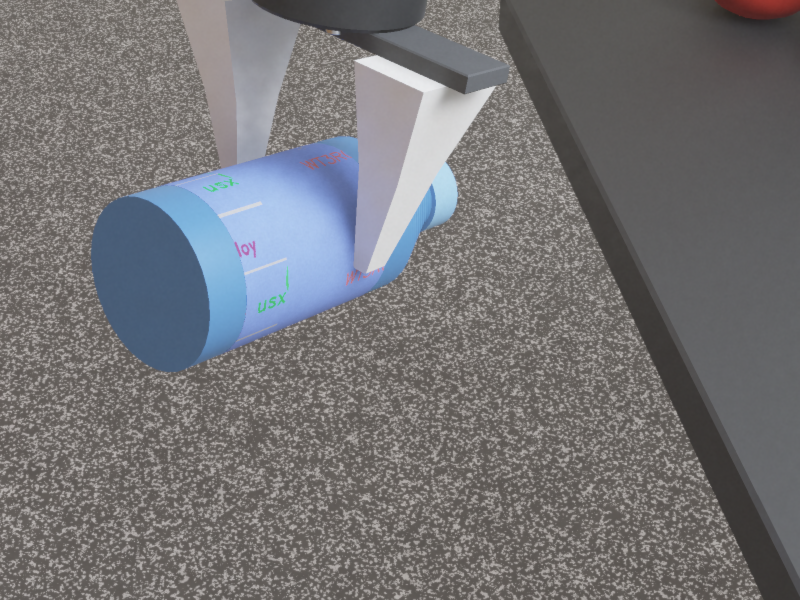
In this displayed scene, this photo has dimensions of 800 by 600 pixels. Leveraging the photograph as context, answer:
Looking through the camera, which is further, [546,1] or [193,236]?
[546,1]

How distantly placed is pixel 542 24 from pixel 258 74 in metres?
0.389

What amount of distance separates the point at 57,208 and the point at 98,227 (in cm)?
199.2

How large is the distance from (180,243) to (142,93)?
7.799ft

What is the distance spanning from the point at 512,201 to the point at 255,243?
6.557ft

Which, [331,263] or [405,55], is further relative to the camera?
[331,263]

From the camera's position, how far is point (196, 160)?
2467mm

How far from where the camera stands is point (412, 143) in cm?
38.6

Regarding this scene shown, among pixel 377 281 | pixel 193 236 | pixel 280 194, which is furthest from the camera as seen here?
pixel 377 281

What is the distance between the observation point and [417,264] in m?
2.207

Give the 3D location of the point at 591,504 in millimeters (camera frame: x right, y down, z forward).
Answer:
(263, 280, 1763)

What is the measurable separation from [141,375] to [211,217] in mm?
1613

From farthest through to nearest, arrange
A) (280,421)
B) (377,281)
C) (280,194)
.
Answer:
(280,421) → (377,281) → (280,194)

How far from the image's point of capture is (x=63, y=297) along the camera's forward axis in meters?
2.114

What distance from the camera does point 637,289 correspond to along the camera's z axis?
593 mm

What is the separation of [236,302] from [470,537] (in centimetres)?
136.4

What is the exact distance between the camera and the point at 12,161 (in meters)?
2.451

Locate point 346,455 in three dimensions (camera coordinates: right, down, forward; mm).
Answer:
(-76, 221, 1831)

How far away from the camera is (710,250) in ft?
1.967

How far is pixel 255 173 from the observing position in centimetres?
41.6

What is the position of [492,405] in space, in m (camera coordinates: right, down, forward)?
(0.138, 0.158, 1.921)

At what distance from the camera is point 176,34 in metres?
2.901

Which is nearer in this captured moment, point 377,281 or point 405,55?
point 405,55
